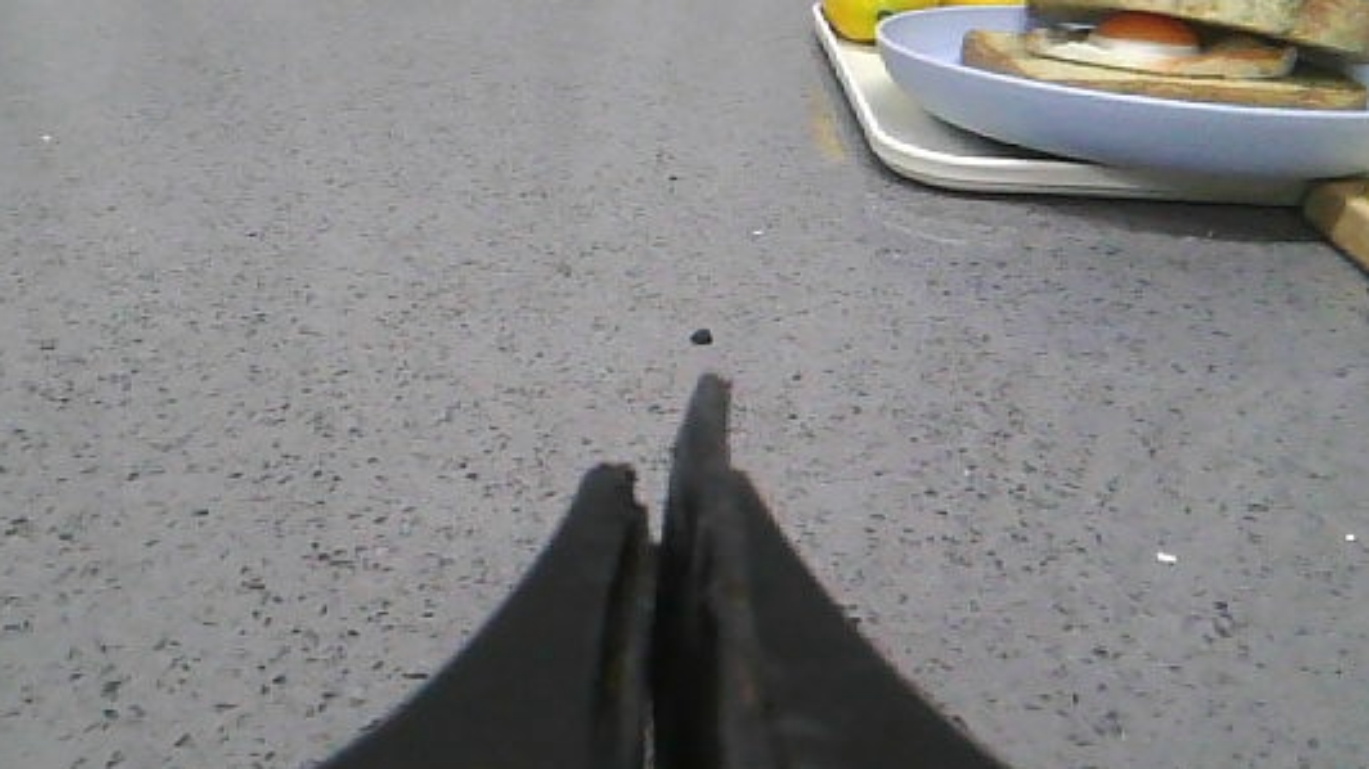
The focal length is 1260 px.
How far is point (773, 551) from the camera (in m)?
0.101
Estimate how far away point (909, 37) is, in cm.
55.4
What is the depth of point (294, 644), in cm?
22.3
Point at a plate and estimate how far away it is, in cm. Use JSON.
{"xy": [1205, 147], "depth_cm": 41.2}
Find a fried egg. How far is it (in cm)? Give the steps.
Location: (1130, 39)
Edges: (1036, 28), (1294, 60)
Apparent size = sqrt((1294 - 1036)**2 + (60 - 28)**2) = 260 px
Physical size ~ 9.9 cm
Distance = focal length * physical size / apparent size = 1260 * 9.9 / 260 = 48.0 cm
